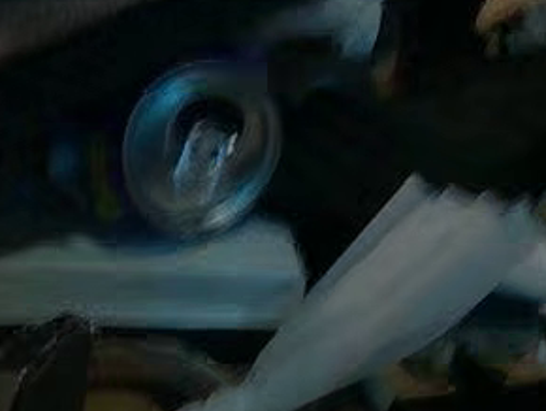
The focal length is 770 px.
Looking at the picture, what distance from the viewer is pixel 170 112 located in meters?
0.237

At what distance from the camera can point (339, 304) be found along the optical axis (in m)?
0.220

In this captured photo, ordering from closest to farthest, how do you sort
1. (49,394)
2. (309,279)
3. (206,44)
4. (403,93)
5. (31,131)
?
(49,394) → (31,131) → (206,44) → (309,279) → (403,93)

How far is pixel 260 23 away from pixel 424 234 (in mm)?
84

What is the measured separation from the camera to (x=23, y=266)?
238 mm

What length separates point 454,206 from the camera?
0.731ft

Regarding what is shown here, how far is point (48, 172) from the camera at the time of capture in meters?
0.267

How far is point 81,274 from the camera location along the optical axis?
0.788 feet

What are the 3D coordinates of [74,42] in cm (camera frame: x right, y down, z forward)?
(-5.3, -4.4, 20.3)

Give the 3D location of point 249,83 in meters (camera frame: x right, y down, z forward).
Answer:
(-0.007, -0.040, 0.249)

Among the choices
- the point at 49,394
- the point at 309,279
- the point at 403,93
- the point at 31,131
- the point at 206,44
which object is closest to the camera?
the point at 49,394

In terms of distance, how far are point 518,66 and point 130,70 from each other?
258 millimetres

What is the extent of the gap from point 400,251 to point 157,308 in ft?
0.269

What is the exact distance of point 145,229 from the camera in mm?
257

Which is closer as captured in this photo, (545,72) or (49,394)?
(49,394)

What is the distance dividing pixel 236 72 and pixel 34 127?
0.070 m

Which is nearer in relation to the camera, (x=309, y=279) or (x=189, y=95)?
(x=189, y=95)

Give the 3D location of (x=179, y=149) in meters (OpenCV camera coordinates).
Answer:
(-0.029, -0.018, 0.242)

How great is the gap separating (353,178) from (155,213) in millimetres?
81

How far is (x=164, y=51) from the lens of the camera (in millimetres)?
222

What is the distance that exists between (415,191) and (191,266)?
75mm

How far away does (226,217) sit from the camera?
0.253 meters
